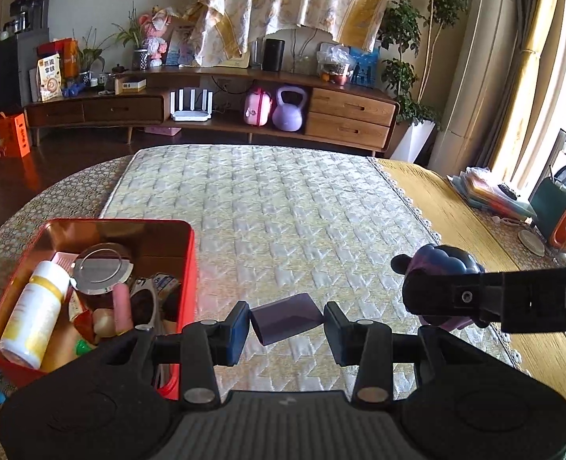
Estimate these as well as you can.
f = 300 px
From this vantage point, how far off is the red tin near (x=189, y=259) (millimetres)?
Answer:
It's roughly 251 millimetres from the lens.
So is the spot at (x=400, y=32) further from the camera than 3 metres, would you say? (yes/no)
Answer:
no
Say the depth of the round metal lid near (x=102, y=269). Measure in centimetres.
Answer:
Close to 25.9 centimetres.
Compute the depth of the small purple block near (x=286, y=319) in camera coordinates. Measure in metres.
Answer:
Its depth is about 0.138 metres.
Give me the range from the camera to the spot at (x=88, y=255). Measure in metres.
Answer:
It's about 0.267 metres away.
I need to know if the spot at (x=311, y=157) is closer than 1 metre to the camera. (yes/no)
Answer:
yes
